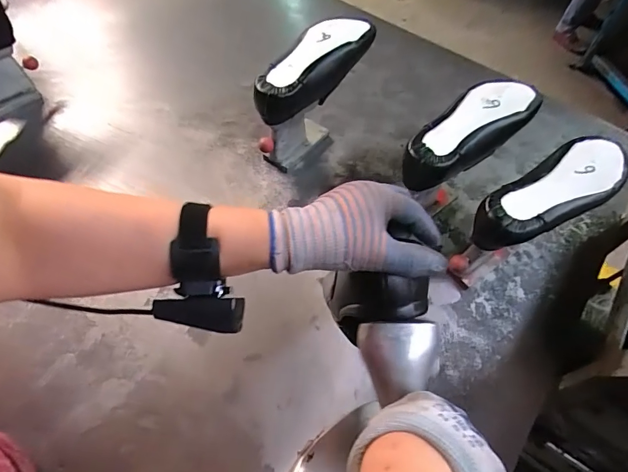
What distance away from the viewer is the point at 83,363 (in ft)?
1.76

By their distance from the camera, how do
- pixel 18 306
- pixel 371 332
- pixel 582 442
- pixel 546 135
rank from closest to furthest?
pixel 371 332
pixel 18 306
pixel 582 442
pixel 546 135

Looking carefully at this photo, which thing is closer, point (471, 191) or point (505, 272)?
point (505, 272)

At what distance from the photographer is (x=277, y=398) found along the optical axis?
0.54 m

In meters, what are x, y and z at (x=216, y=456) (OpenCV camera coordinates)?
(-0.119, 0.269, 0.484)

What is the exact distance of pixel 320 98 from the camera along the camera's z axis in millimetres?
707

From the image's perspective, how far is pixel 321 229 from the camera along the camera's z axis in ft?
1.01

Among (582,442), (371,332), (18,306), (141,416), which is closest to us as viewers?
(371,332)

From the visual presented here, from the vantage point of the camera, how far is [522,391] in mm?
549

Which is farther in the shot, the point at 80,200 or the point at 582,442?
the point at 582,442

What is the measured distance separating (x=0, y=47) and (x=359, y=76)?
0.70 m

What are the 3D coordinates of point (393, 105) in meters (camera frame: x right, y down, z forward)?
(0.184, -0.301, 0.920)

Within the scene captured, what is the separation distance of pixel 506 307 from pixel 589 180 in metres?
0.22

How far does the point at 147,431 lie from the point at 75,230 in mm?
329

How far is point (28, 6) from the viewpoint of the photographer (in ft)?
3.51

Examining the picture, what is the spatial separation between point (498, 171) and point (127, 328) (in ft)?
2.43

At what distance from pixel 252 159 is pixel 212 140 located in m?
0.10

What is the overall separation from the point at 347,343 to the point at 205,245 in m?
0.34

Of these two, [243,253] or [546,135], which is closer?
[243,253]

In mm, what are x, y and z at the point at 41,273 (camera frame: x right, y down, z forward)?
(-191, 27, 279)

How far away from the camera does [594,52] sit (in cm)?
229.0

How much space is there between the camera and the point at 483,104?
0.61 metres

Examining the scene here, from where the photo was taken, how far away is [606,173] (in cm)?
55.5
